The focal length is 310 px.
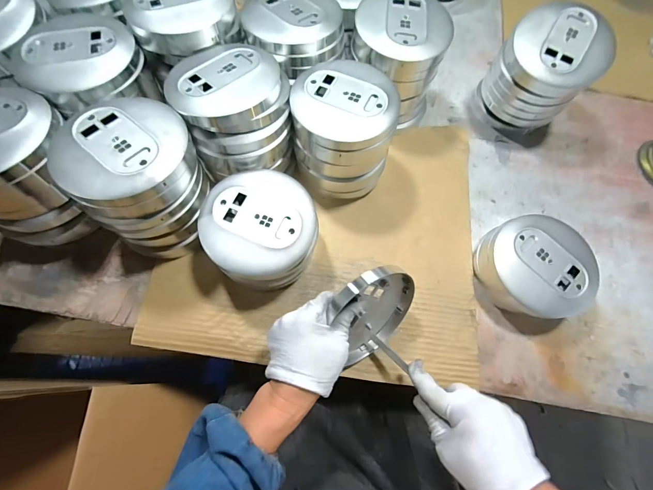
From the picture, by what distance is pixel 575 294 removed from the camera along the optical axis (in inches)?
15.28

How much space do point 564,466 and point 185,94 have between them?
138.5 cm

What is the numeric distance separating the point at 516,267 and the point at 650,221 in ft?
0.99

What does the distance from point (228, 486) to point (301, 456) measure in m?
0.17

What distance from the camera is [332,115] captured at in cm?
37.7

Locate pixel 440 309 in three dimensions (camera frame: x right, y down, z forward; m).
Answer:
(0.157, 0.089, 0.430)

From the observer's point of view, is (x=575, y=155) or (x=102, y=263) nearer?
(x=102, y=263)

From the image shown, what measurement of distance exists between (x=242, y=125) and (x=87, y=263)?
0.29 metres

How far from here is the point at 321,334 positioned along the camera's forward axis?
0.985 ft

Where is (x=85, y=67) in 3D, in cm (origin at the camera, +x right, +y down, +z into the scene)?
(-28.5, -21.0, 36.9)

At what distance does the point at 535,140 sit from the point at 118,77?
0.65 m

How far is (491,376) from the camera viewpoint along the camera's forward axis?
407mm

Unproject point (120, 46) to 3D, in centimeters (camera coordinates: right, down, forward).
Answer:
(-24.9, -24.1, 37.8)

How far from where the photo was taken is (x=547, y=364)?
0.42m

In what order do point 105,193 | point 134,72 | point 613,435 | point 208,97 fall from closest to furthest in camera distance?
point 105,193
point 208,97
point 134,72
point 613,435

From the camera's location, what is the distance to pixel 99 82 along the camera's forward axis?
0.38 metres

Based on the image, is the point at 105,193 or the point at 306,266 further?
the point at 306,266

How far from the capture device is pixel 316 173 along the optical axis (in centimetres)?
44.8

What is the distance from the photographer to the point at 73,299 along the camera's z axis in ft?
1.35

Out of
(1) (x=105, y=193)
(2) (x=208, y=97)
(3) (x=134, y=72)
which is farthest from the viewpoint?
(3) (x=134, y=72)

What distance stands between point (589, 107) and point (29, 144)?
85.0 cm

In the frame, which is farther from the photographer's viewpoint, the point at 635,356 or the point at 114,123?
the point at 635,356

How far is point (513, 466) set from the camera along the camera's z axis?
25.8cm
